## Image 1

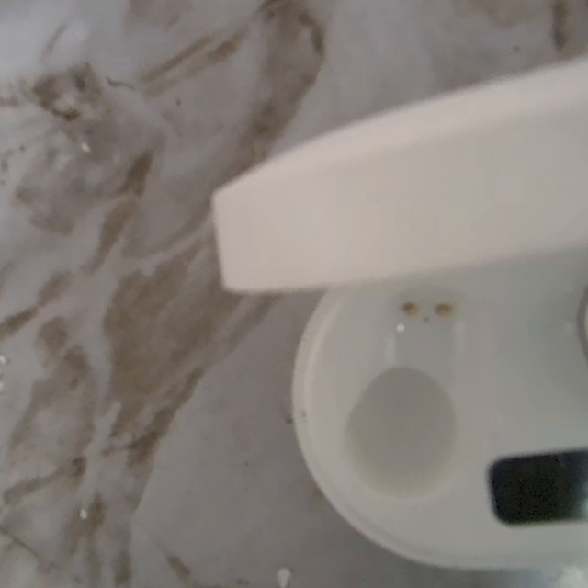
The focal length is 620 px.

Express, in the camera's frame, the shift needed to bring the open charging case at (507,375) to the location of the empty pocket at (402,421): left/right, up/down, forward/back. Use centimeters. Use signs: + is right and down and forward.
-1.1, +0.6, +0.5
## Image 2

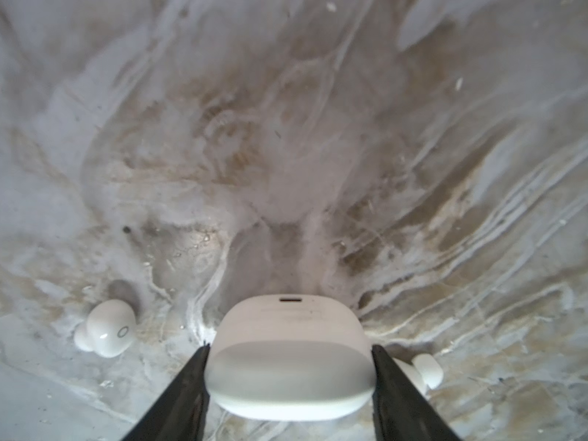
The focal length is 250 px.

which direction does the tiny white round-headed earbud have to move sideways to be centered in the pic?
right
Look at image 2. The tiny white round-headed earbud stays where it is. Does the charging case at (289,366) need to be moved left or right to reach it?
left
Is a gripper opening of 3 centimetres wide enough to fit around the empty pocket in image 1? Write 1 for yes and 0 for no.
1
